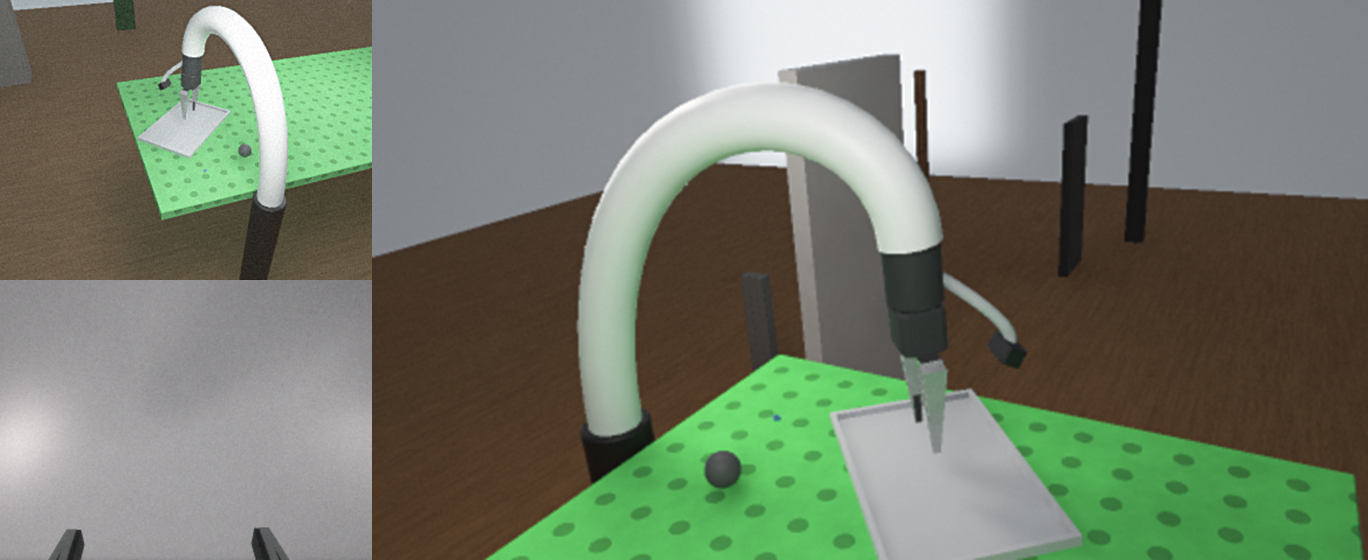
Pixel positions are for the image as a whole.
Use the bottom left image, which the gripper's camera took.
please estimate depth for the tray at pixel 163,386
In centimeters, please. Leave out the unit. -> 13.8
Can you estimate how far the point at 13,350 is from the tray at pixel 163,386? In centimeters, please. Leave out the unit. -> 6.5
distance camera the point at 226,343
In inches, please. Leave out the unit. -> 5.2
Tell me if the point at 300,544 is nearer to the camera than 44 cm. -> yep
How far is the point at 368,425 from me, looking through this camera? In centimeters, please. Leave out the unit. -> 15.4
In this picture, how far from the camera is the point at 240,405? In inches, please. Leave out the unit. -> 5.7
